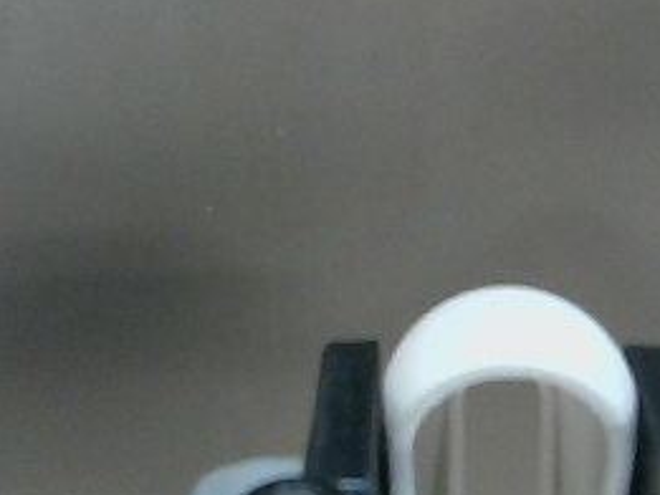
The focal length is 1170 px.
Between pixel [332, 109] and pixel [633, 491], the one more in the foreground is pixel [633, 491].
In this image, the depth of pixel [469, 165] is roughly 220 mm.
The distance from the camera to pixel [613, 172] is 219 mm.
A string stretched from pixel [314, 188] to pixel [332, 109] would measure 16 mm.
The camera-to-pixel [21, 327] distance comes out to 242 mm.
